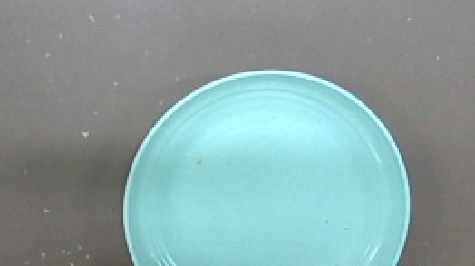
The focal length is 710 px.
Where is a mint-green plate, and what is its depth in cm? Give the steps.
Position in the image: (267, 192)
Edge pixels: (124, 209), (408, 209)
Size in the image = 408 - 124 = 284 px
Physical size ≈ 19.8 cm
Distance from the camera = focal length × physical size / size in the image = 710 × 19.8 / 284 = 49.5 cm
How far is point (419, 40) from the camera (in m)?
0.487
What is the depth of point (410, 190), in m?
0.508
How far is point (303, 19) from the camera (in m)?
0.483
